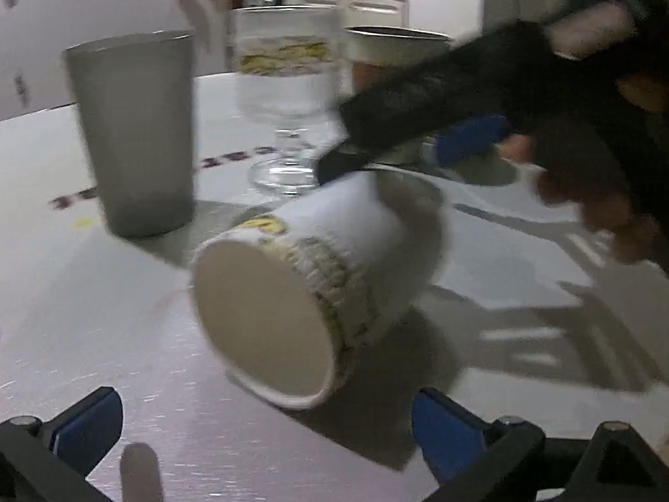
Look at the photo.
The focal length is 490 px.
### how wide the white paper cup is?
5.2 cm

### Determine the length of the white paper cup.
8.6 cm

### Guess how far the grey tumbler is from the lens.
23.8 cm

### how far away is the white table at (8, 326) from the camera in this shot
21.0 cm

